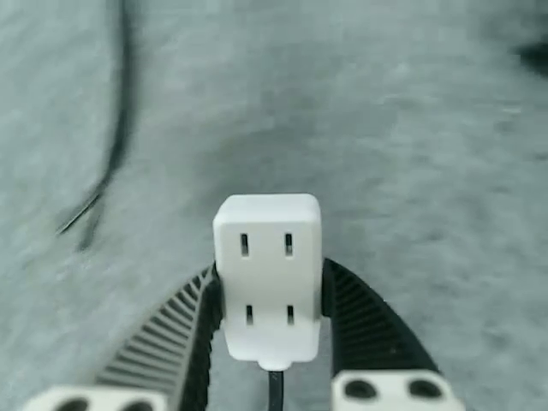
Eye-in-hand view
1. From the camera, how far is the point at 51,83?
19.9 centimetres
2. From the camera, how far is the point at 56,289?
19.7 centimetres
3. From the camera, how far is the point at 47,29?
20.0 centimetres
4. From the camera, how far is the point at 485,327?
16.7 centimetres
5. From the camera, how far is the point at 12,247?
20.1 centimetres
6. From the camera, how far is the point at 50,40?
19.9 centimetres
